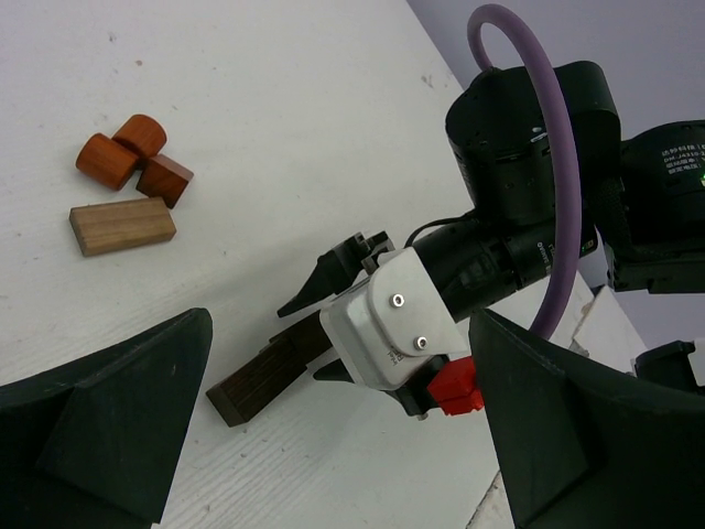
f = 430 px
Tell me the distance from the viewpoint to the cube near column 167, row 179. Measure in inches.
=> Approximately 12.2 in.
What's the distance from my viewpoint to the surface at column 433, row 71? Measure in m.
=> Close to 0.722 m.
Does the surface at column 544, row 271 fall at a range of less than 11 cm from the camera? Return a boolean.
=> False
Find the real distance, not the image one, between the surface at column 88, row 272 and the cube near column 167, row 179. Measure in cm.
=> Best guess: 8.4 cm.
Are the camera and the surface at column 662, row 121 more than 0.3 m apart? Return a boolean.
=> True
